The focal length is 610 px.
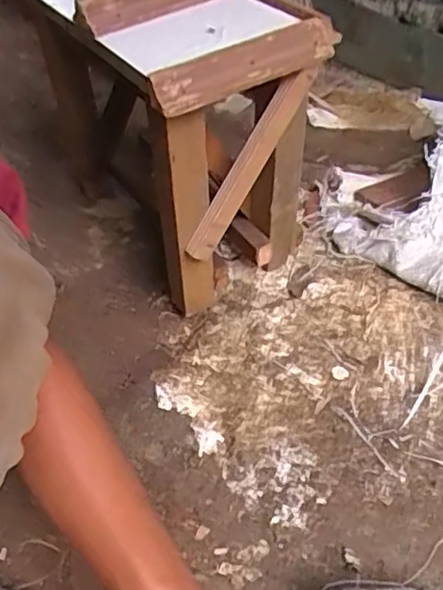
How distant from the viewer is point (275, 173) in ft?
2.337

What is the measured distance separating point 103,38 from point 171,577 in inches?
19.87

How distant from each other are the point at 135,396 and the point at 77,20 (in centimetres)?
40.5

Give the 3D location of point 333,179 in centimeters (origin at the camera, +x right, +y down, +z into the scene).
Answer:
(16.1, -16.7, 89.4)

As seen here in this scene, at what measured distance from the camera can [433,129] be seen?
1003 millimetres

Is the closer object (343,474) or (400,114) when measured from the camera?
(343,474)

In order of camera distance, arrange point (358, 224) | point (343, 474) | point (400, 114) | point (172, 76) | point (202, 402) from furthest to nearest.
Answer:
point (400, 114), point (358, 224), point (202, 402), point (343, 474), point (172, 76)

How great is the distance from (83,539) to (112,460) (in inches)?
2.04

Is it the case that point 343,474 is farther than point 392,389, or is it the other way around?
point 392,389

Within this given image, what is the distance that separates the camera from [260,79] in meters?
0.565

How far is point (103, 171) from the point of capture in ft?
3.008

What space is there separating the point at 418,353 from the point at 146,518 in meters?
0.429

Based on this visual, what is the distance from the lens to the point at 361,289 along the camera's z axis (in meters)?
0.775

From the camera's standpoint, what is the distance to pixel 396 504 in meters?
0.571

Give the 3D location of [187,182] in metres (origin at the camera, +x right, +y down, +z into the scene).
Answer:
(-0.036, -0.116, 0.632)

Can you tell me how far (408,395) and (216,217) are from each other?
0.917ft

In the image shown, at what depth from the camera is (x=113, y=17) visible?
63.5 centimetres

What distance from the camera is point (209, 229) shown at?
64.9 centimetres

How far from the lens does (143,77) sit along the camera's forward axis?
566mm

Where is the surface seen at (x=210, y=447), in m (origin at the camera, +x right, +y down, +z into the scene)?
(-0.012, 0.157, 0.626)

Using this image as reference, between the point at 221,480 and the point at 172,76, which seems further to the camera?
the point at 221,480

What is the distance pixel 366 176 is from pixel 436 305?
268 mm

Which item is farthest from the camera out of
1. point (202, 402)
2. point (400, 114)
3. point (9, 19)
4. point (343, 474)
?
point (9, 19)
